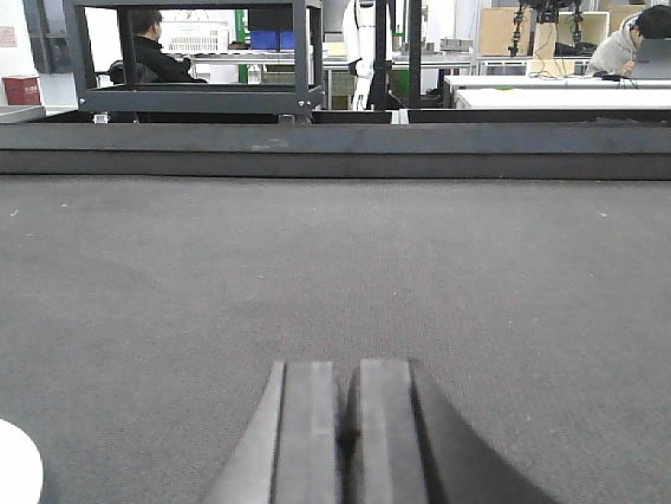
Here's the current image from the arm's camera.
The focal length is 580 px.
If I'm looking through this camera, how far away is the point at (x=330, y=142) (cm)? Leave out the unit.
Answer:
94.5
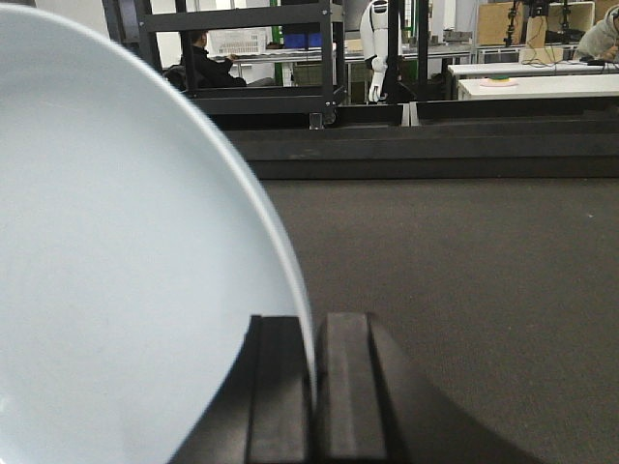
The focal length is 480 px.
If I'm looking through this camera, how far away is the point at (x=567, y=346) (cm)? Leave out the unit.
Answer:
46.3
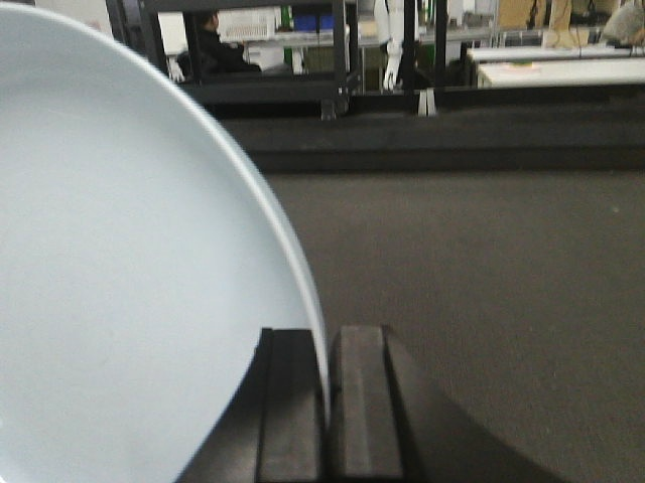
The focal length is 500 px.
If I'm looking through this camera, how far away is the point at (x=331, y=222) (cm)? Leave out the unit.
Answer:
76.7
